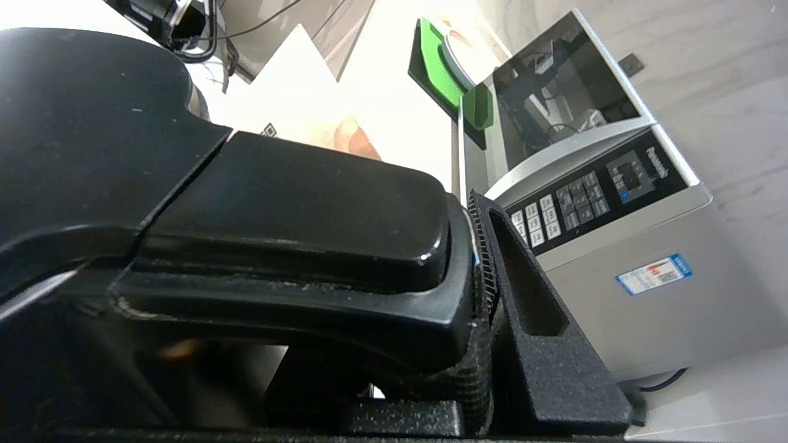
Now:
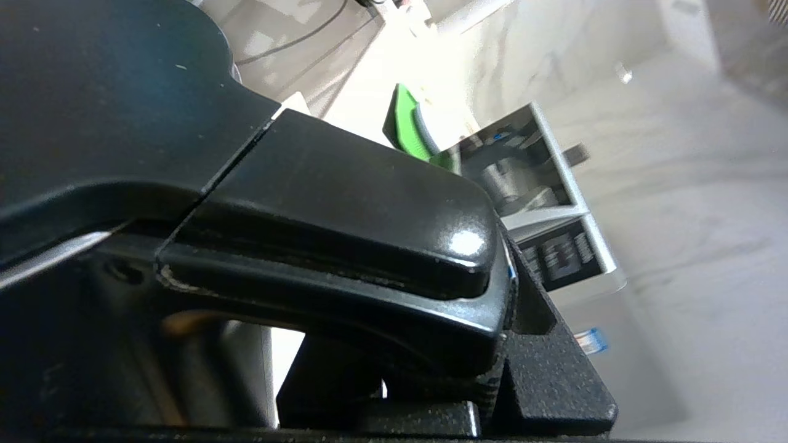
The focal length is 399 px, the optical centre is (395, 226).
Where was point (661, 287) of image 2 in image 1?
[747, 199]
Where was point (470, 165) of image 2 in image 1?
[507, 98]
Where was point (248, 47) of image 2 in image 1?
[261, 10]
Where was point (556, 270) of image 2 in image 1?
[624, 193]
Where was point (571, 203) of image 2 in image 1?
[636, 115]
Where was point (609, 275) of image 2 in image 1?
[692, 190]
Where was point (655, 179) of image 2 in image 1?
[730, 76]
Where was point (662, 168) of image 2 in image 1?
[739, 61]
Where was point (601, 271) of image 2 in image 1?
[685, 184]
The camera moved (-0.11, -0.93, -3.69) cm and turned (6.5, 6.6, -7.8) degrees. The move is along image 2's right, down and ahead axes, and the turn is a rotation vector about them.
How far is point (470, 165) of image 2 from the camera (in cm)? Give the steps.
Match in image 1: (507, 98)
Lens distortion: small
Corrected for the turn = (507, 98) rotated by (-6.5, -6.6, 7.8) degrees = (469, 161)
Disparity in y = 161 - 165 = -4 px, too small to triangulate
Depth ≈ 76.8 cm
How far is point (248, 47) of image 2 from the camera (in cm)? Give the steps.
Match in image 1: (261, 10)
Lens distortion: small
Corrected for the turn = (261, 10) rotated by (-6.5, -6.6, 7.8) degrees = (245, 39)
Disparity in y = 39 - 47 = -8 px, too small to triangulate
Depth ≈ 141.5 cm
